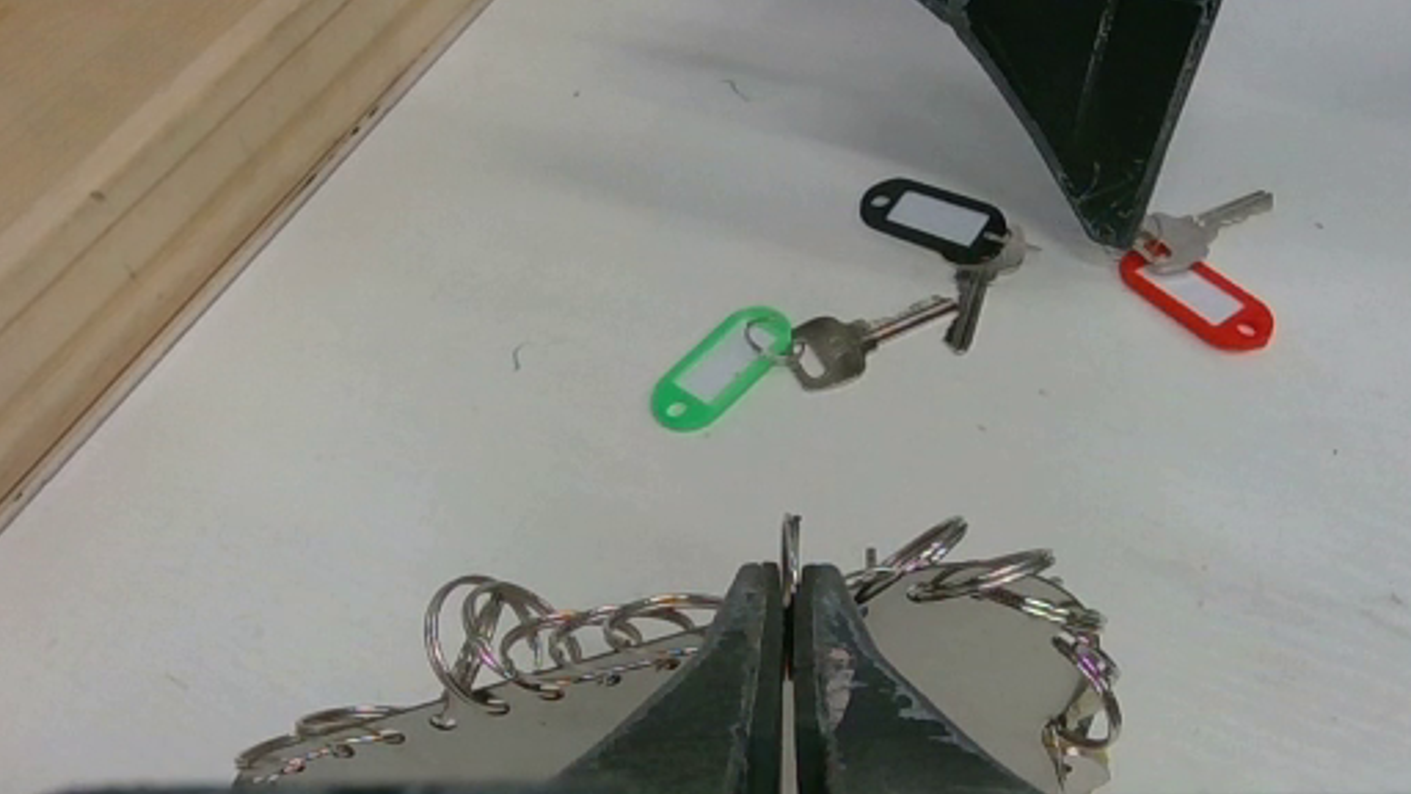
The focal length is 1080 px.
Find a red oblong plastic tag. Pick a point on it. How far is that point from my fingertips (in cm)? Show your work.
Where the fingertips would meet: at (790, 586), depth ~ 14.9 cm
Red oblong plastic tag: at (1197, 299), depth ~ 30.7 cm
Ahead = object depth - fingertip depth = 30.7 - 14.9 = 15.8 cm
Right of the fingertips ~ 11.4 cm
Down from the fingertips ~ -6.2 cm
Distance = sqrt(ahead**2 + right**2 + down**2) = sqrt(15.8**2 + 11.4**2 + (-6.2)**2) = 20.4 cm
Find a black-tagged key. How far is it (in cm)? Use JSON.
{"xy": [930, 216], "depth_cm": 33.3}
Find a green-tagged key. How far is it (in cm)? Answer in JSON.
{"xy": [750, 340], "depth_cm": 30.6}
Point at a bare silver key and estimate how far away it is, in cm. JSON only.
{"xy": [830, 345], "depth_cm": 30.8}
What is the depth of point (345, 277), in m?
0.342
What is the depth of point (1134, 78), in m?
0.267
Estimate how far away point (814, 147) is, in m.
0.361
